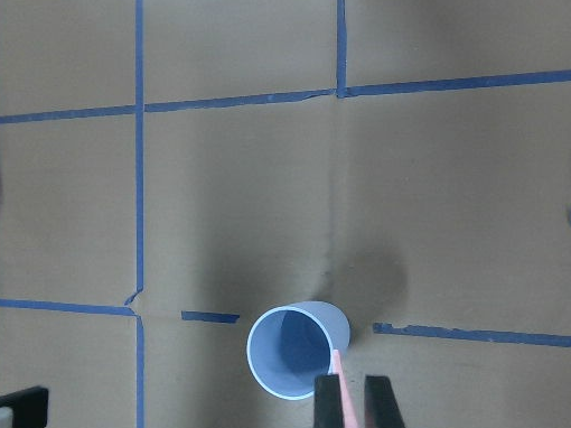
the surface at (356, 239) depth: 52 centimetres
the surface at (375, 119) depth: 51 centimetres
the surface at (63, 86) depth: 66 centimetres
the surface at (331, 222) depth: 53 centimetres
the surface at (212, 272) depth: 58 centimetres
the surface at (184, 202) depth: 60 centimetres
